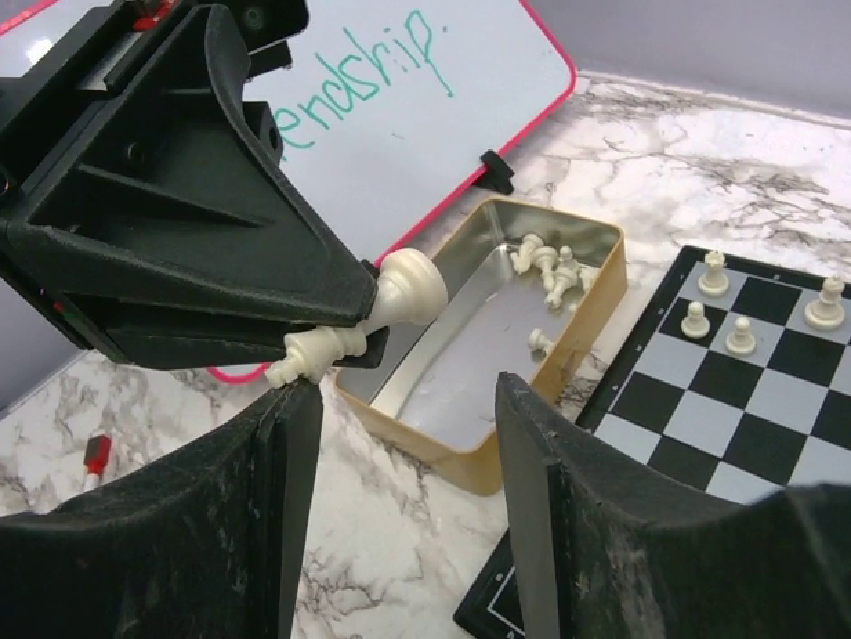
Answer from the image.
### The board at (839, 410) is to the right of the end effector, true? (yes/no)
yes

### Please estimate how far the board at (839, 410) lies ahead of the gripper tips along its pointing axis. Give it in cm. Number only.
7.7

